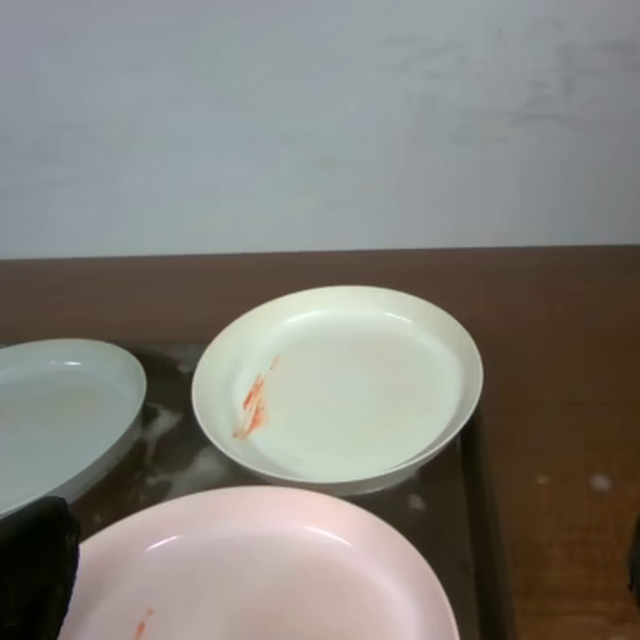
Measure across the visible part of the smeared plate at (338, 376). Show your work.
Real size ≈ 17.8 cm
Edge pixels: (201, 360), (470, 412)
Size in the image = √((470 - 201)² + (412 - 360)²) = 274 px
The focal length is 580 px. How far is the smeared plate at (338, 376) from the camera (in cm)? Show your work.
Depth = focal length × real size / size in the image = 580 × 17.8 / 274 = 37.7 cm
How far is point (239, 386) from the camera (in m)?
0.384
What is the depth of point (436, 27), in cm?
51.0
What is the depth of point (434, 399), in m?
0.370
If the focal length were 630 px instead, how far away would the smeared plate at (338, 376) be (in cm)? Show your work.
Depth = focal length × real size / size in the image = 630 × 17.8 / 274 = 40.9 cm
